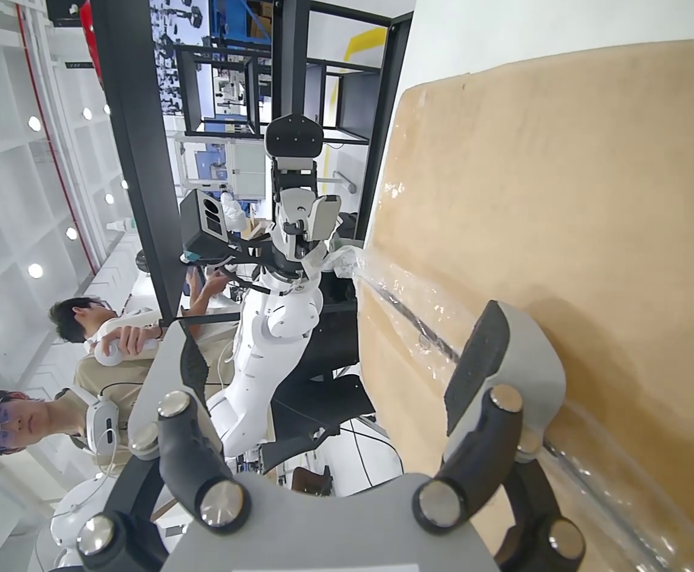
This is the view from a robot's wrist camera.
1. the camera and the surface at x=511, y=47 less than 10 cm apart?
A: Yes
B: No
B: No
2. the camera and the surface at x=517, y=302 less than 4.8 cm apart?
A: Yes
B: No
B: No
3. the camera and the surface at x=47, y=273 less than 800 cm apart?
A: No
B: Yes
B: Yes
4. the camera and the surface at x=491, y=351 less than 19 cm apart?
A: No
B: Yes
B: Yes
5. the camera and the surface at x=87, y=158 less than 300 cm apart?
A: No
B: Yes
A: No
